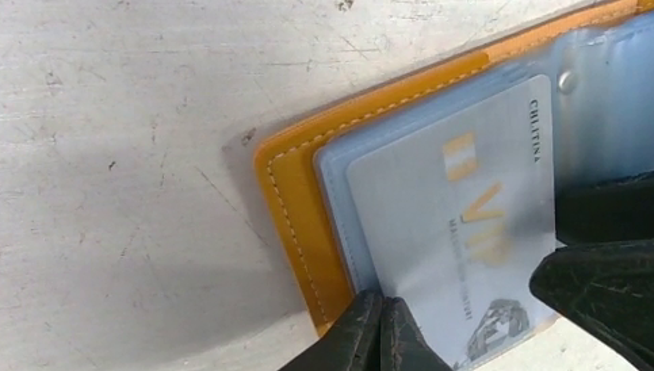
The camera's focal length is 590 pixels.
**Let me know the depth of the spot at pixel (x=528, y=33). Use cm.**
approx. 13.7 cm

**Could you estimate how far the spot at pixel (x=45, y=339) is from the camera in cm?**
approx. 13.0 cm

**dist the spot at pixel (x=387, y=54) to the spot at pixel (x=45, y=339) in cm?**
approx. 9.5 cm

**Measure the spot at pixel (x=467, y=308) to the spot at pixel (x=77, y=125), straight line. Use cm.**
approx. 10.9 cm

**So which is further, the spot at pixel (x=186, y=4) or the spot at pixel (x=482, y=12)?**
the spot at pixel (x=482, y=12)

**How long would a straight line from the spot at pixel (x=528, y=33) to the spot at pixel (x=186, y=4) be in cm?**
approx. 7.7 cm

